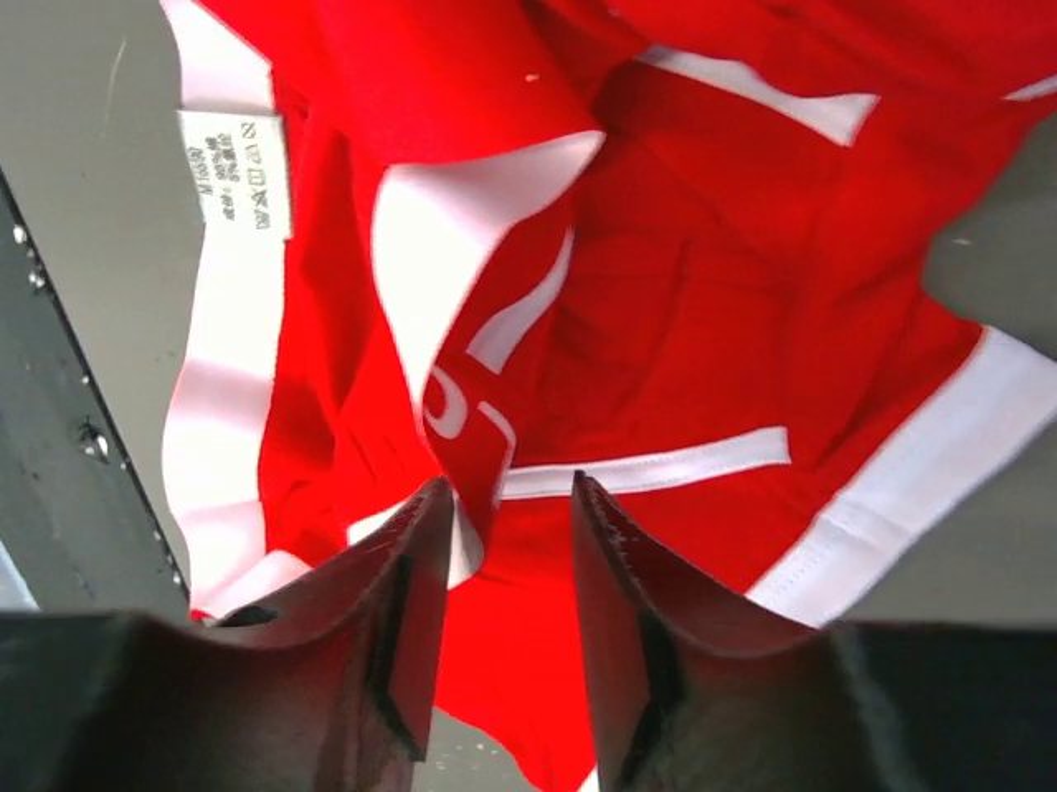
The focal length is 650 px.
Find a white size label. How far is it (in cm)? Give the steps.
Pixel: (236, 152)
Edge pixels: (230, 114), (242, 231)
Size in the image = sqrt((242 - 230)^2 + (231 - 114)^2) = 118 px
Actual size ≈ 3.1 cm
Distance = focal length * actual size / size in the image = 650 * 3.1 / 118 = 17.1 cm
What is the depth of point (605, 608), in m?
0.088
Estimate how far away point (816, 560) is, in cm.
15.6
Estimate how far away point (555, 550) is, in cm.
18.4
